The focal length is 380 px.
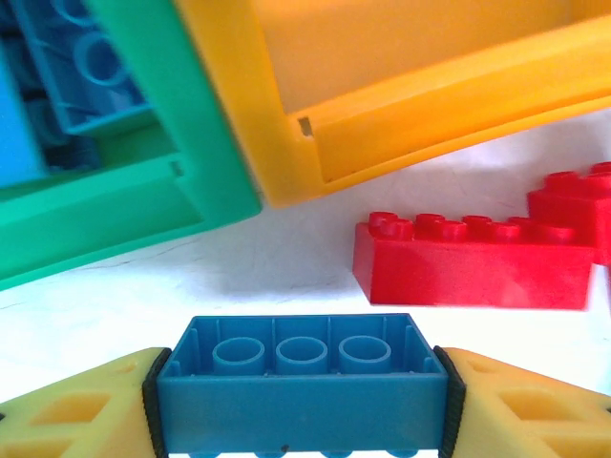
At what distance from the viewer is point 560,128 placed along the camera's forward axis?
129mm

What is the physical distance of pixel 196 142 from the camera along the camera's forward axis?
2.90 inches

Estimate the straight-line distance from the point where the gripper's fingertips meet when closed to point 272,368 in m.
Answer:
0.010

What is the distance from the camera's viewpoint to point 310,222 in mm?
132

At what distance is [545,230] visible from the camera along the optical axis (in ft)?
0.356

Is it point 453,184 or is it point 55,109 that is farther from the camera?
point 453,184

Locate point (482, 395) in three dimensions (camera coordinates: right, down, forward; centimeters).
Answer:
(3.3, 3.0, 6.8)

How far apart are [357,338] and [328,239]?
4.6cm

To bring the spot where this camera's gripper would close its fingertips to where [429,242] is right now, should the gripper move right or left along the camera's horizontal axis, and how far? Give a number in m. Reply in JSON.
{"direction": "right", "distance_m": 0.035}

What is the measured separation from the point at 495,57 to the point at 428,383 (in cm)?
7.2

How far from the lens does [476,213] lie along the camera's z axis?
0.438 feet

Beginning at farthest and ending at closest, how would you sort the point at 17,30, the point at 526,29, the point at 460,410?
the point at 526,29 → the point at 17,30 → the point at 460,410

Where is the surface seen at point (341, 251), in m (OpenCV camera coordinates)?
(0.015, 0.008, 0.134)

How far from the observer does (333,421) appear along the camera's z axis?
3.12 inches

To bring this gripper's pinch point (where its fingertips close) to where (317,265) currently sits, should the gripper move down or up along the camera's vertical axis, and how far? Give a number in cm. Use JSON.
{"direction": "up", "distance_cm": 2.2}

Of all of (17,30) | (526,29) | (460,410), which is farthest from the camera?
(526,29)

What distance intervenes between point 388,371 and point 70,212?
0.271ft

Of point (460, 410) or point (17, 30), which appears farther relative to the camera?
point (17, 30)

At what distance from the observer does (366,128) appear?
0.086 metres

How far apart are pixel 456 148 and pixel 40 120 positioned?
0.362 feet

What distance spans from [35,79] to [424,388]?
124mm

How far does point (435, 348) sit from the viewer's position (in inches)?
3.56

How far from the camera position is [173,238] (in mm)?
101

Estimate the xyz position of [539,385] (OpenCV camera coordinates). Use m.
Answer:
(0.045, 0.029, 0.070)

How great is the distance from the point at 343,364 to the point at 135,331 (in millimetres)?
87

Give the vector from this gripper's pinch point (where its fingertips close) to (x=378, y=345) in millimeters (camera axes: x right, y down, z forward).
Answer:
(19, -6, 1)
